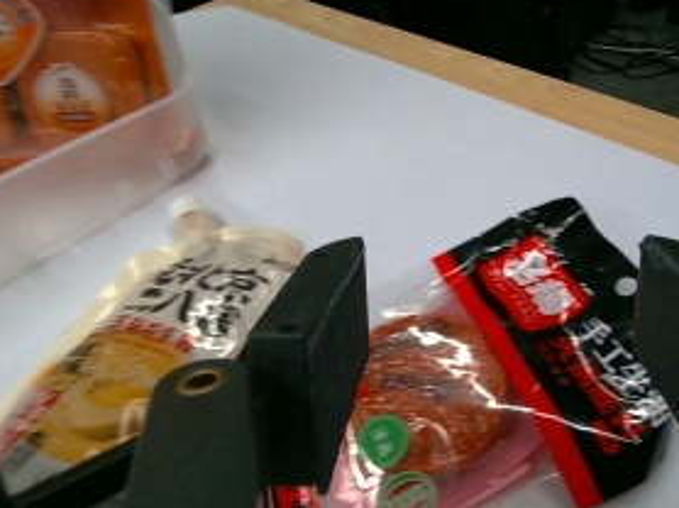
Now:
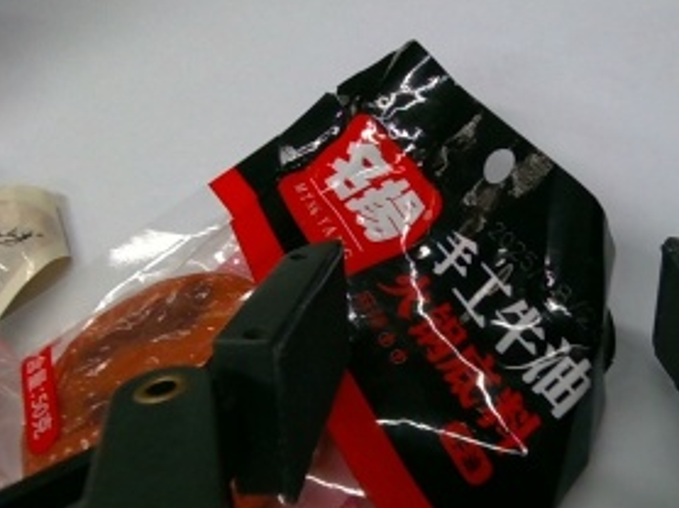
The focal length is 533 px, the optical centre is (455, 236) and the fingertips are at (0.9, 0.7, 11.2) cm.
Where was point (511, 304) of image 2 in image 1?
[630, 364]
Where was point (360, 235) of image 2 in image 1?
[536, 309]
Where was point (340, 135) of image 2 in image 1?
[518, 244]
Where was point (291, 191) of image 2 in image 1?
[486, 274]
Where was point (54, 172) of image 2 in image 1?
[292, 223]
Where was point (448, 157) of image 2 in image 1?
[591, 273]
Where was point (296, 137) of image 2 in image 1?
[489, 240]
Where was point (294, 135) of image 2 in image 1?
[488, 238]
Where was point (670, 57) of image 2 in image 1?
out of view
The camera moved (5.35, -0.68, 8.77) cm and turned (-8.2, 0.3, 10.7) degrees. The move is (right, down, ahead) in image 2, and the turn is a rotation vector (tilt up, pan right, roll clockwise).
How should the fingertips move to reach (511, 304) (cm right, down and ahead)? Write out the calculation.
Match in image 1: (630, 364)
Lens distortion: small
Corrected for the turn = (630, 364) rotated by (8.2, -0.3, -10.7) degrees = (637, 252)
Parallax in x = 637 - 511 = 126 px
Pixels from centre = 637 - 455 = 182 px
Depth = (focal length * move right - pixels from centre * move ahead) / parallax = (533 * 5.35 - 182 * 8.77) / 126 = (2851.55 - 1596.14) / 126 = 1255.41 / 126 = 10.0 cm
Right of the camera = (x - centre x) * depth / focal length = (511 - 455) * 10.0 / 533 = 1.1 cm
Down from the camera = (y - centre y) * depth / focal length = (304 - 236) * 10.0 / 533 = 1.3 cm
Offset = (right, down, depth) - fingertips = (1.1, 1.3, 10.0) - (0.9, 0.7, 11.2) = (0.2, 0.6, -1.2) cm
Is that point where the fingertips would close? yes
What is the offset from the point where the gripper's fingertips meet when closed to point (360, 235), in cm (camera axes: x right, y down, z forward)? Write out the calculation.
Match in image 1: (536, 309)
Lens distortion: small
Corrected for the turn = (536, 309) rotated by (8.2, -0.3, -10.7) degrees = (538, 217)
Parallax in x = 538 - 360 = 178 px
Pixels from centre = 538 - 455 = 83 px
Depth = (focal length * move right - pixels from centre * move ahead) / parallax = (533 * 5.35 - 83 * 8.77) / 178 = (2851.55 - 727.91) / 178 = 2123.64 / 178 = 11.9 cm
Right of the camera = (x - centre x) * depth / focal length = (360 - 455) * 11.9 / 533 = -2.1 cm
Down from the camera = (y - centre y) * depth / focal length = (235 - 236) * 11.9 / 533 = 0.0 cm
Offset = (right, down, depth) - fingertips = (-2.1, 0.0, 11.9) - (0.9, 0.7, 11.2) = (-3.0, -0.7, 0.7) cm
Is that point where the fingertips would close? maybe
